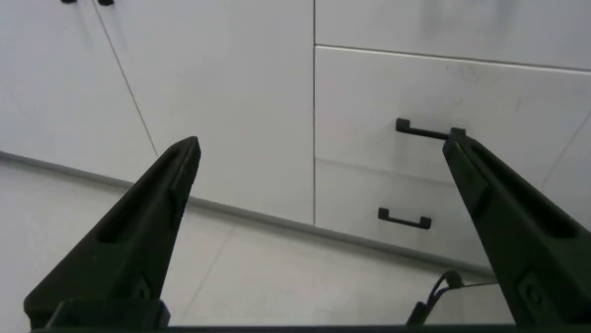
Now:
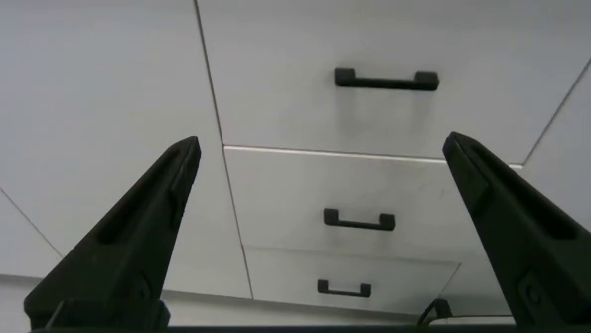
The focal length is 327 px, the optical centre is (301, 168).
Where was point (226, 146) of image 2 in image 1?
[318, 46]
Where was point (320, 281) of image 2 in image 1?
[381, 209]
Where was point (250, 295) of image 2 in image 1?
[312, 221]
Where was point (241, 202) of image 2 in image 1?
[322, 108]
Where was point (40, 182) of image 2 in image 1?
[158, 82]
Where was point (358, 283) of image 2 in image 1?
[418, 215]
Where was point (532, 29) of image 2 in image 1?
out of view
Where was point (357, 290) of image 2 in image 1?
[417, 221]
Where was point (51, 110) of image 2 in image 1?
[181, 9]
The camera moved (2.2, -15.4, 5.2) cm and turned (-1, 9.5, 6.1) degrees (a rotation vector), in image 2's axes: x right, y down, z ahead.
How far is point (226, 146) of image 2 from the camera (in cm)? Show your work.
In image 1: (318, 46)
Lens distortion: small
Without the rotation = (318, 46) rotated by (1, -9.5, -6.1) degrees = (250, 40)
Disparity in y = 40 − 146 = -106 px
Pixels from centre = 40 − 168 = -128 px
Depth = (focal length × move down − pixels from centre × move ahead) / disparity = (327 × (-15.4) − (-128) × 5.2) / (-106) = (-5035.8 − (-665.6)) / (-106) = -4370.2 / (-106) = 41.2 cm
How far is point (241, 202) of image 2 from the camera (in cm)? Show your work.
In image 1: (322, 108)
Lens distortion: small
Without the rotation = (322, 108) rotated by (1, -9.5, -6.1) degrees = (261, 103)
Disparity in y = 103 − 202 = -99 px
Pixels from centre = 103 − 168 = -65 px
Depth = (focal length × move down − pixels from centre × move ahead) / disparity = (327 × (-15.4) − (-65) × 5.2) / (-99) = (-5035.8 − (-338)) / (-99) = -4697.8 / (-99) = 47.5 cm
